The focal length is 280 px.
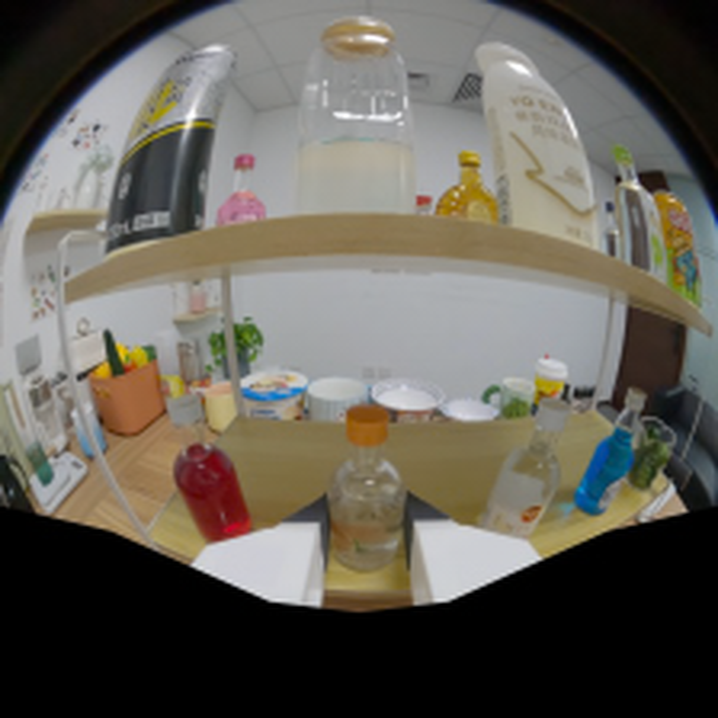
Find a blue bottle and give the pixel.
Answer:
(607, 466)

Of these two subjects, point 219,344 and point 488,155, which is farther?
point 488,155

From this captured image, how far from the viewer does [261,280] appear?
6.123 ft

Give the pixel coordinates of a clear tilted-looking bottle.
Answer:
(524,482)

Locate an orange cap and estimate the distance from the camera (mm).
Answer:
(367, 424), 90 mm

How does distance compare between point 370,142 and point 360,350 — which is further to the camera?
point 360,350

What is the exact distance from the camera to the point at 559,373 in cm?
52.0

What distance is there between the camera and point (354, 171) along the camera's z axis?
2.92 inches

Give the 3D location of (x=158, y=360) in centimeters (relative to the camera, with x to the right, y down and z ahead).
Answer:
(-47.4, -0.1, 53.8)

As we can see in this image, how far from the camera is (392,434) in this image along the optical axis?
0.279m

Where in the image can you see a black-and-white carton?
[168, 149]

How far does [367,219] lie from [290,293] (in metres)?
1.940

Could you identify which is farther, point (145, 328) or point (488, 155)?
point (488, 155)

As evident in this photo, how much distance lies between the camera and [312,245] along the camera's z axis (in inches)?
2.58

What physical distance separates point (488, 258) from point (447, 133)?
2275 mm

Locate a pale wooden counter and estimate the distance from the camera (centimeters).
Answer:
(290,450), 25.0 centimeters

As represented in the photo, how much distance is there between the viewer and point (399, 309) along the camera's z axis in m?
1.889

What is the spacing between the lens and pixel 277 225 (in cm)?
6.3

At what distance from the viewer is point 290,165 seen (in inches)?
63.23

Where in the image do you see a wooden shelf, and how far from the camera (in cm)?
(386, 245), 6.5 cm

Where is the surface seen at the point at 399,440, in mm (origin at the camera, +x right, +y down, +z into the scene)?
(39, 79, 267)

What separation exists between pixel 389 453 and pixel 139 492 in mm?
436

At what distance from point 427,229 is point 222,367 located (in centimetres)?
139.8
